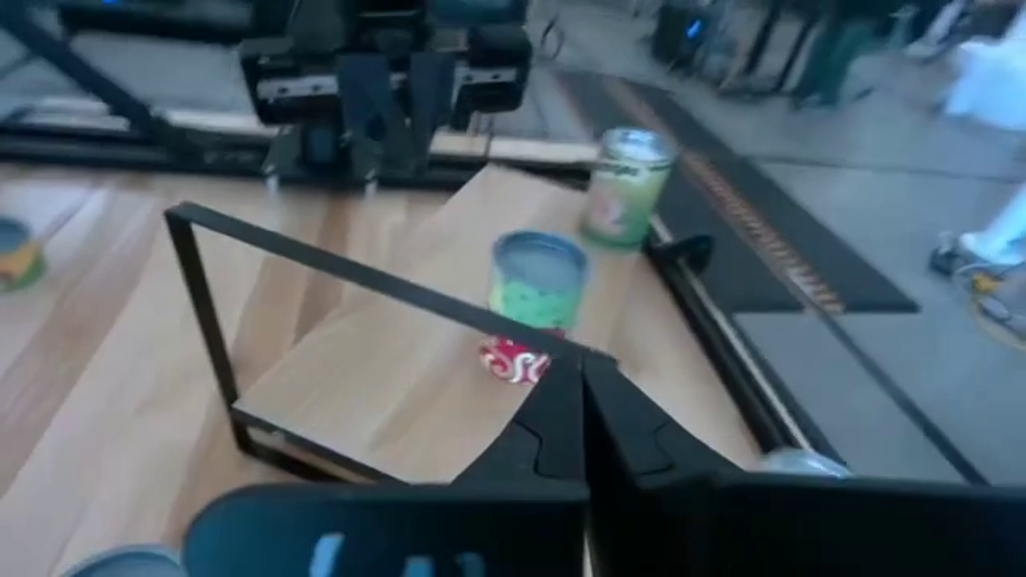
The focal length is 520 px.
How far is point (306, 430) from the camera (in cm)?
30.1
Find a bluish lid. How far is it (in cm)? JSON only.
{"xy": [539, 258], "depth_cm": 34.2}
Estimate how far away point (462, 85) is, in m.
0.362
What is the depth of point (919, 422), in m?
1.752
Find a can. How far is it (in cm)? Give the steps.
Position in the image: (635, 154)
Edges: (606, 244), (644, 130)
Size in pixels = √((644 - 606)² + (244 - 130)²) = 120 px
True size ≈ 11.8 cm
Depth = focal length · true size / size in pixels = 520 · 11.8 / 120 = 51.1 cm
